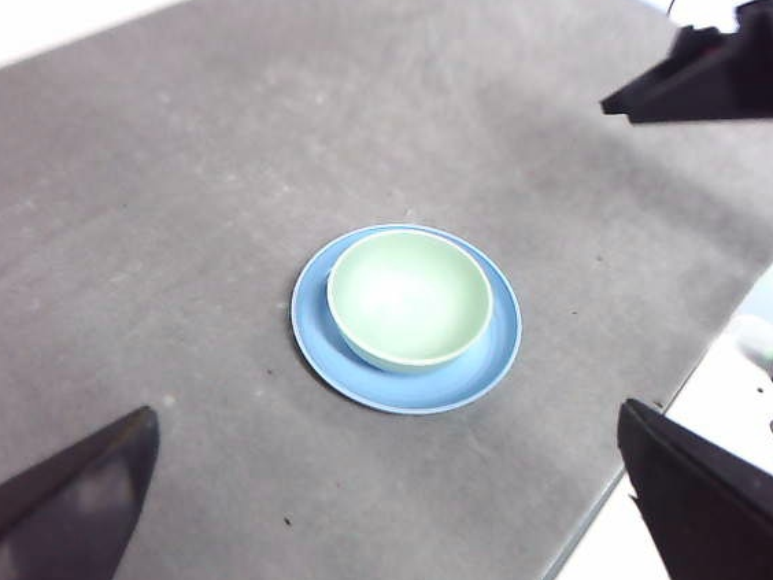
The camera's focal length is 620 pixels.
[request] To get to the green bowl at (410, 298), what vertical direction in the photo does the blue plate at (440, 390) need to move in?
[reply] up
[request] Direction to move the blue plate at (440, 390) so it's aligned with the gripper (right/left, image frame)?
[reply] left
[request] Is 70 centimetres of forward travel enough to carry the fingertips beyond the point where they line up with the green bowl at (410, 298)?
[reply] Yes
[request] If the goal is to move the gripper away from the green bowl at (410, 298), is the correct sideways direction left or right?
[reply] left
